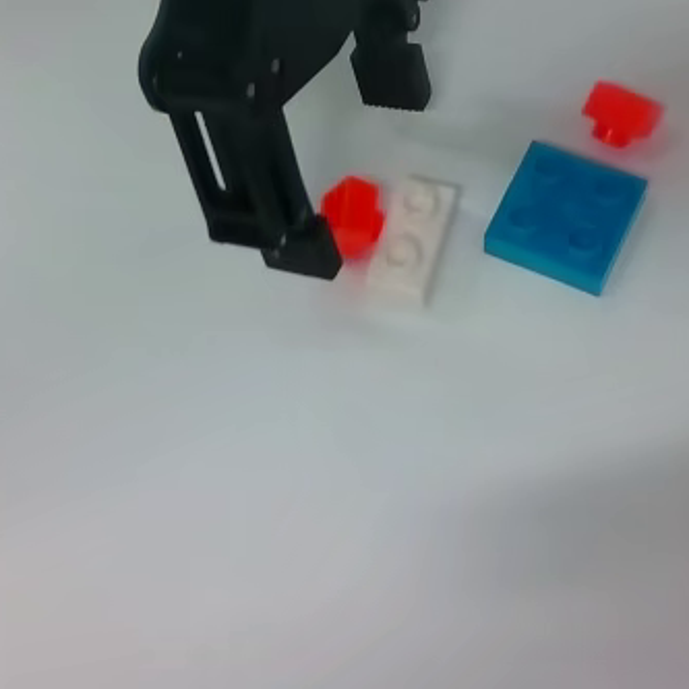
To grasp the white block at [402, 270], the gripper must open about 1.6 cm.
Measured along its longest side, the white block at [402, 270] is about 3.3 cm.
